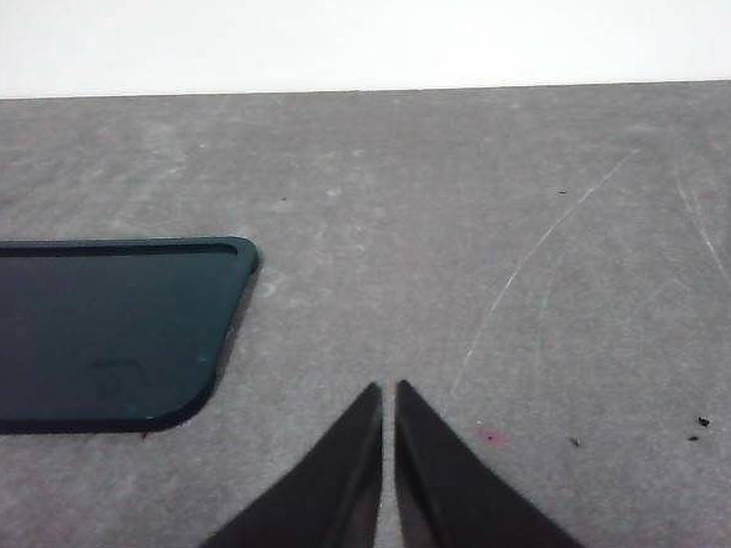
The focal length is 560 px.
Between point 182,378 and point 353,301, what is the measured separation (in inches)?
4.21

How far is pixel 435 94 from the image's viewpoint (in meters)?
0.67

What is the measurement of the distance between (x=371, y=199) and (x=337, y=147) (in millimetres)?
114

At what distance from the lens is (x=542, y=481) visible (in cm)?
23.3

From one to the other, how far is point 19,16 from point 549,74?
2.040ft

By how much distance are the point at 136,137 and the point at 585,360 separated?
19.42 inches

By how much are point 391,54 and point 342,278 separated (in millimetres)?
402

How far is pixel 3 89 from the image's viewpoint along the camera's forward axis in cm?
70.4

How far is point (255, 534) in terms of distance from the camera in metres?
0.07

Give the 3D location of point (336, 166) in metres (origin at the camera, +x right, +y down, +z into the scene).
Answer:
(-0.026, -0.097, 0.508)

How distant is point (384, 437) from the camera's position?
0.831ft

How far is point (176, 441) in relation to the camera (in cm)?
26.1

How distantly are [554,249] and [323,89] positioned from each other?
41.4 cm

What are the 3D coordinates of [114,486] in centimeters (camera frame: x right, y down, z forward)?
(-10.5, 8.9, 24.3)

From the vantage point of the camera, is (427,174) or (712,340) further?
(427,174)

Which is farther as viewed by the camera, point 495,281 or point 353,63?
point 353,63

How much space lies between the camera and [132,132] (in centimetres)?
59.7

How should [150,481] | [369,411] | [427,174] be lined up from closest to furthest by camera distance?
[369,411] → [150,481] → [427,174]

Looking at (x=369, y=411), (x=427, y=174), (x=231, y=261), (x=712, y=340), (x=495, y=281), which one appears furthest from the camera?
(x=427, y=174)

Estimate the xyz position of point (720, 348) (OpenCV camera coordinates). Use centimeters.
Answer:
(18.7, 3.9, 29.2)

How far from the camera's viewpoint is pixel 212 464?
24.9 cm

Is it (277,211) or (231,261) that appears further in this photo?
(277,211)

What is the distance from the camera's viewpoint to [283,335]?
31.8 cm
